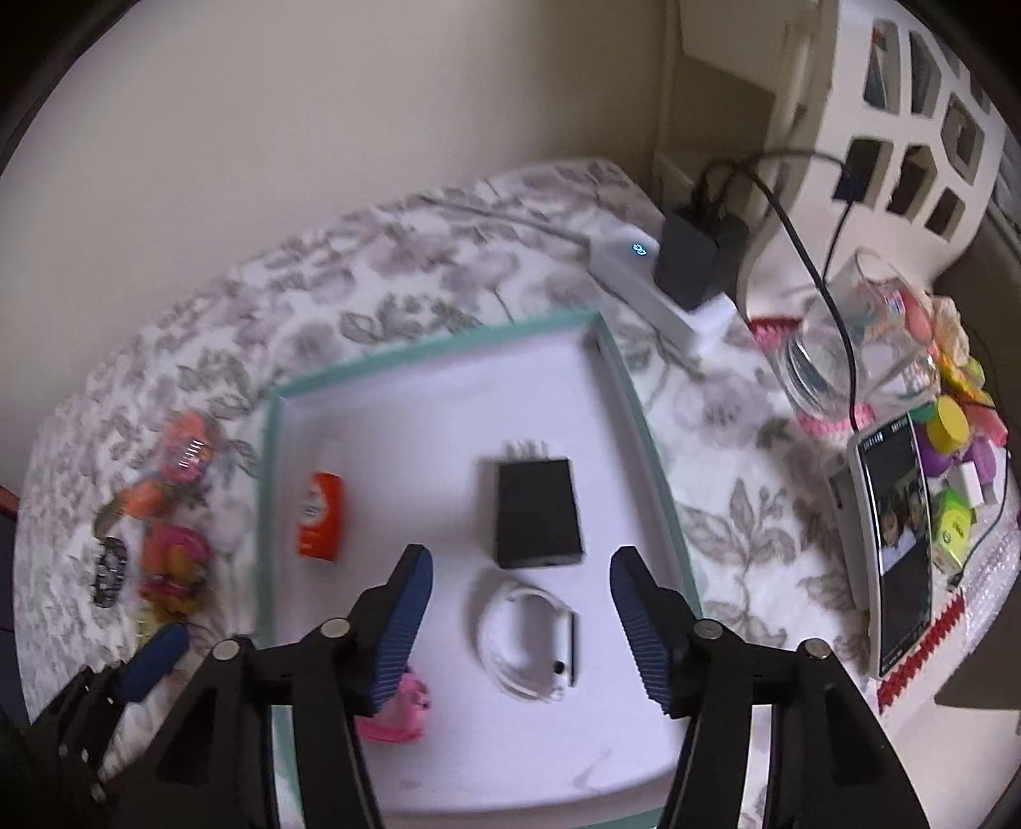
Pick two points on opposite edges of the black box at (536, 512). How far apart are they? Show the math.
Physical size ~ 4.0 cm
Endpoints: (495, 515), (577, 511)
Size in the image = sqrt((577 - 495)**2 + (515 - 511)**2) = 82 px
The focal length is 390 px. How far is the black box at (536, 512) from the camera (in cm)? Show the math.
Depth = focal length * physical size / size in the image = 390 * 4.0 / 82 = 19.0 cm
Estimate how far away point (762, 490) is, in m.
0.209
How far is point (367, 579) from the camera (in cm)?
20.6
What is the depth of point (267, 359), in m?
0.289
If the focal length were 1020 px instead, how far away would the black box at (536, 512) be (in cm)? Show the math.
Depth = focal length * physical size / size in the image = 1020 * 4.0 / 82 = 49.8 cm
